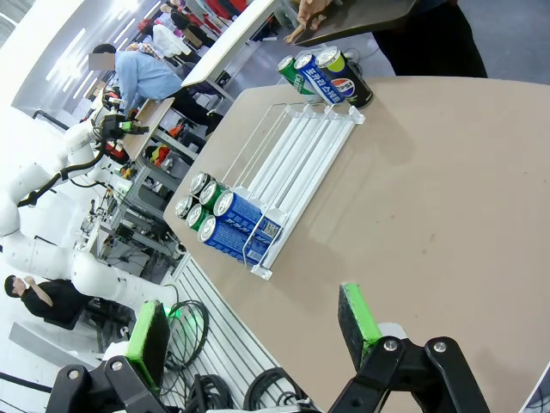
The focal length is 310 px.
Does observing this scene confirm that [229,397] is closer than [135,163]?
Yes

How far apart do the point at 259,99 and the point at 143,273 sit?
9.824 ft

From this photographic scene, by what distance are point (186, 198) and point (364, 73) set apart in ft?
6.701

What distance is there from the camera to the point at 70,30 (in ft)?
10.357

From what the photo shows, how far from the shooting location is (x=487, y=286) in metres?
0.309

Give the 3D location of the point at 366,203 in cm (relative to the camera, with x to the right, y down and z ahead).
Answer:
(15.1, -1.6, 50.5)

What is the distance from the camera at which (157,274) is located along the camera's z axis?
10.174 ft

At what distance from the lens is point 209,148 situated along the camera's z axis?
3.679 feet

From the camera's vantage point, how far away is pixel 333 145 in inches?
24.58

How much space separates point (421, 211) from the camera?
0.425 m

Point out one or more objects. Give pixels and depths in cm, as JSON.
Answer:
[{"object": "rack", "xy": [292, 159], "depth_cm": 70.4}]

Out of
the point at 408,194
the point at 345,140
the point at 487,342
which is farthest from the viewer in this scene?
the point at 345,140

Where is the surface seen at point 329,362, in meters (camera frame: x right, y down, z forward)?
(0.077, 0.216, 0.412)

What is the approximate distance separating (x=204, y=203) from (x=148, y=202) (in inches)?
93.16

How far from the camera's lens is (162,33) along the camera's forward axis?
3683mm

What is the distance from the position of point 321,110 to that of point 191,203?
378 mm

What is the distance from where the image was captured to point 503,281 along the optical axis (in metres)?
0.298

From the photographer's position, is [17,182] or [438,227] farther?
[17,182]
